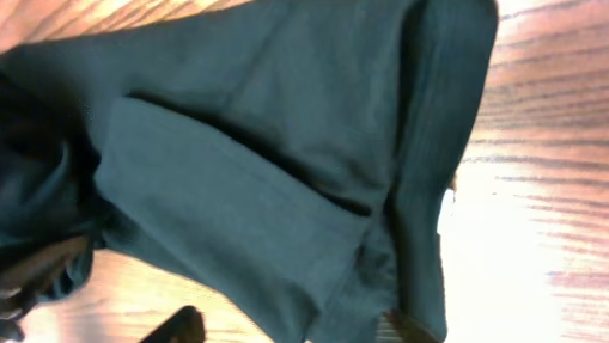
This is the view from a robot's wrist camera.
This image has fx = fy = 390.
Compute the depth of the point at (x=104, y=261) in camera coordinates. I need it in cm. 36.9
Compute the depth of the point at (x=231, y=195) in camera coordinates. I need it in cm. 21.4
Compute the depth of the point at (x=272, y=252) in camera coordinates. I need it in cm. 20.9
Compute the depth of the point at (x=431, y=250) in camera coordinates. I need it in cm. 20.3
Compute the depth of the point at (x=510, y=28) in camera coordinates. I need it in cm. 15.6
